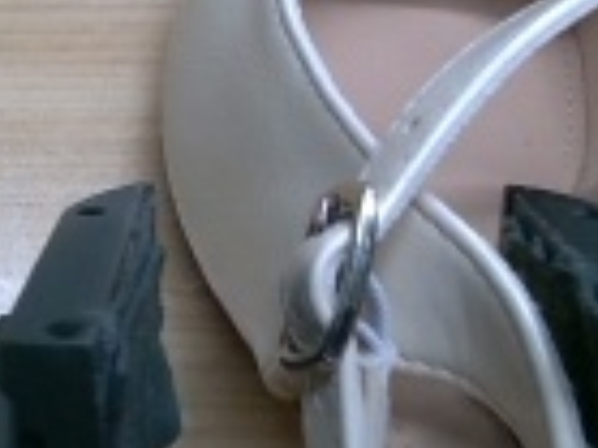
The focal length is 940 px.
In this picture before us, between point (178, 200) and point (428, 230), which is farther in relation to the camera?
point (178, 200)

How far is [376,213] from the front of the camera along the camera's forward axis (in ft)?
0.29

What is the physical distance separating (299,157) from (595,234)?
0.103ft

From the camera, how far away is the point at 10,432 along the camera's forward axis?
0.07m

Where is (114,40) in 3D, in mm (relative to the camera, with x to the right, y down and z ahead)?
(-31, -30, 155)

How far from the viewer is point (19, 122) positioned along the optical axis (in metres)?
0.14

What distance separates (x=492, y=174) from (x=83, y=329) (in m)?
0.10

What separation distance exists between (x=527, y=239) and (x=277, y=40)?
34 millimetres

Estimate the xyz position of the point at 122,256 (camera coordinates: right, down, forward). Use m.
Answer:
(-0.017, 0.003, 0.091)

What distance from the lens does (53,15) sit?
0.15 m

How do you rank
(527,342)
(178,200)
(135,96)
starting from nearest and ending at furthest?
(527,342) → (178,200) → (135,96)

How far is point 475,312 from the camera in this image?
8.6cm

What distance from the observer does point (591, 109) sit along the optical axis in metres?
0.16

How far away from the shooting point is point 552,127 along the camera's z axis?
164mm

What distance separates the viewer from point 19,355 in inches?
2.91

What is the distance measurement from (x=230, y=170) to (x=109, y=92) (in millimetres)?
45

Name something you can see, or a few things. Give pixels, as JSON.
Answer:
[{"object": "sandal", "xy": [445, 58]}]

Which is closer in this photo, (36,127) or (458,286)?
(458,286)
